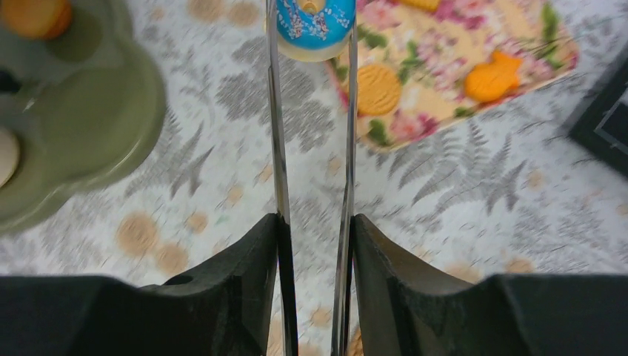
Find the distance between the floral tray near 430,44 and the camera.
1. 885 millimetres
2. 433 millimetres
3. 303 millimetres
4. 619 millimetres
3. 303 millimetres

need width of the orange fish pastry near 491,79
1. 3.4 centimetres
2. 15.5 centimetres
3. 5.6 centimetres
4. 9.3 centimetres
1. 3.4 centimetres

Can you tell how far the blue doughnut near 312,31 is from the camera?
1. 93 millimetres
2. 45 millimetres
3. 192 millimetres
3. 192 millimetres

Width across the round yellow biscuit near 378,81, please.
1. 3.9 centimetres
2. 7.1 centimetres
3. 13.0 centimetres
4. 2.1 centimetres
1. 3.9 centimetres

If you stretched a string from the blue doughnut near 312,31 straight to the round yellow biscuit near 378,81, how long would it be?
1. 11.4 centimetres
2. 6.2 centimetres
1. 11.4 centimetres

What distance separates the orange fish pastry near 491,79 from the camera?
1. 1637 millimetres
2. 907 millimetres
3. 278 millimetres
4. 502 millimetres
3. 278 millimetres

